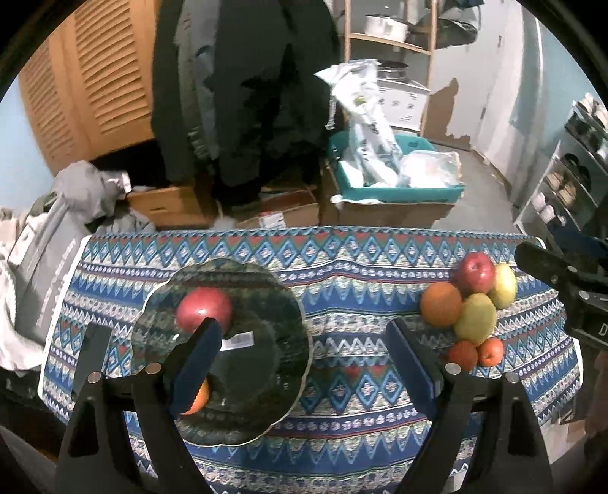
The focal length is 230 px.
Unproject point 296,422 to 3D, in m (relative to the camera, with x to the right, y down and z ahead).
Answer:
(-0.006, 0.193, 0.221)

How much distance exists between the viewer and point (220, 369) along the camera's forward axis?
0.871ft

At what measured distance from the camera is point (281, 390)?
9.27 inches

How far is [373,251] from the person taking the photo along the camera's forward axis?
353 mm

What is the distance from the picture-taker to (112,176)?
2.123 ft

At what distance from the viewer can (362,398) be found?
226 millimetres

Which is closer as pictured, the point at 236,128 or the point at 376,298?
the point at 376,298

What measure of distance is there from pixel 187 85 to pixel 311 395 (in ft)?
2.056

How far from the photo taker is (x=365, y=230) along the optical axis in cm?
37.0

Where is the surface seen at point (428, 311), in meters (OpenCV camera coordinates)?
(0.171, 0.075, 0.278)

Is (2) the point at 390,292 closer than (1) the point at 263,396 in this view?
No

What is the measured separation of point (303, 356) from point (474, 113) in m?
2.027

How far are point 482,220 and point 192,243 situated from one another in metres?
1.307

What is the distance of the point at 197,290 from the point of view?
282mm

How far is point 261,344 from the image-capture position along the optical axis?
28.6 cm

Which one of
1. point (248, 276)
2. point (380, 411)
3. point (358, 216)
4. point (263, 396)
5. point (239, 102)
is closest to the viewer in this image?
point (380, 411)

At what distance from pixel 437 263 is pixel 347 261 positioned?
0.171 m

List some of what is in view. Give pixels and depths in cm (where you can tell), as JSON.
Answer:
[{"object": "patterned tablecloth", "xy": [361, 388], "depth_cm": 23.5}, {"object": "red apple", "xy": [204, 309], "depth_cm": 26.2}, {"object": "dark glass plate", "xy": [266, 399]}, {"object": "wire shelf", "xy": [562, 182]}]
